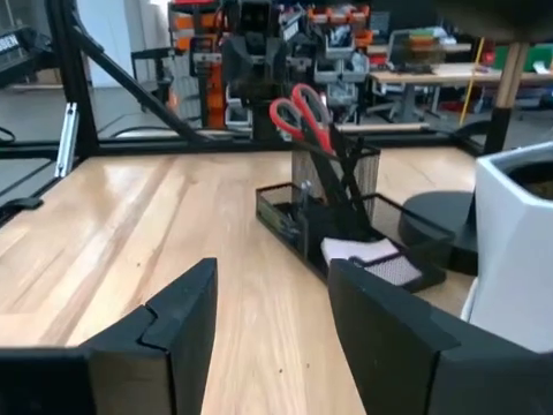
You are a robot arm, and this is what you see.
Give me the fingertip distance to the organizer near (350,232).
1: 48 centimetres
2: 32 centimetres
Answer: 2
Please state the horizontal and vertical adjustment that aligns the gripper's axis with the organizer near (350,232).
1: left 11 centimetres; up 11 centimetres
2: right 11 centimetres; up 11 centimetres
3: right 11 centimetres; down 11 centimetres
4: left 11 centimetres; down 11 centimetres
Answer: 3
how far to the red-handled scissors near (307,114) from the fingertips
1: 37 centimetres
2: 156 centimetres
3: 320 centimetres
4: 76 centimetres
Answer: 1
